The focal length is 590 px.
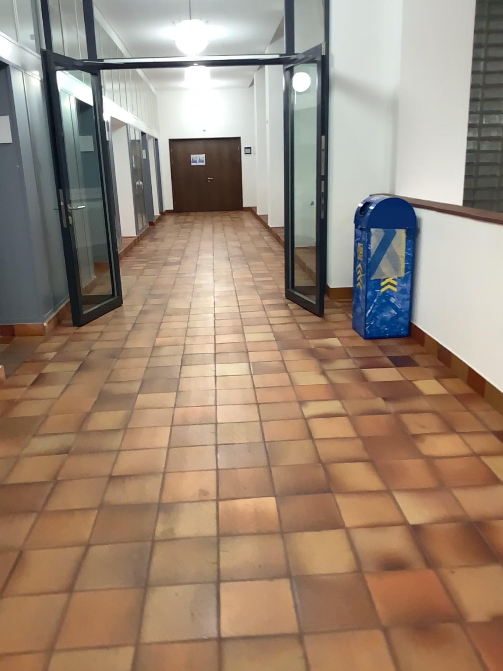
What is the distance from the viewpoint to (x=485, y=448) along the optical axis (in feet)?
9.48

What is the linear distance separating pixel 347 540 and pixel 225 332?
2.78 metres

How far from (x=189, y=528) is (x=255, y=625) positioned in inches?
22.5

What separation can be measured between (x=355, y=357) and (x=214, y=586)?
8.22 ft

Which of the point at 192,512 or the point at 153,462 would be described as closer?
the point at 192,512

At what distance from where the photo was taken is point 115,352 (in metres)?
4.46

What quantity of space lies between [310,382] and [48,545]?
6.55 feet

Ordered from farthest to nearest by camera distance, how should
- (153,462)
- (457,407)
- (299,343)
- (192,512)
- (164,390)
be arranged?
(299,343), (164,390), (457,407), (153,462), (192,512)

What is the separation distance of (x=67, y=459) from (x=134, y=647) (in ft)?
4.26

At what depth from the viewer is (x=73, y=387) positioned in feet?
12.4

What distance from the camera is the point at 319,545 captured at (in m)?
2.18

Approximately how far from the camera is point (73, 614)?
188 centimetres

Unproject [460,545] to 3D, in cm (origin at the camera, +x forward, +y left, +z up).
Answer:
(218, -77, -77)

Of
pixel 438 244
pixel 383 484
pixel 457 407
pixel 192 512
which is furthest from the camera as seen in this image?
pixel 438 244

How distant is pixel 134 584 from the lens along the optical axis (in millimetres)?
2012

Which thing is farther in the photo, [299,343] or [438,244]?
[299,343]

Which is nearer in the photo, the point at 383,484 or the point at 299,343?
the point at 383,484

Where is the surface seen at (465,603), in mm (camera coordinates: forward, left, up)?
(1887, -685, -856)

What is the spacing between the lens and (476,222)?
3492mm

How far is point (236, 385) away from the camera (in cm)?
376

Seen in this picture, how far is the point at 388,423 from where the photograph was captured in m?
3.16

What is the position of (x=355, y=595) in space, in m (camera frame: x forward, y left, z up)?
(1.93, -0.34, -0.85)

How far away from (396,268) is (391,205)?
1.57ft
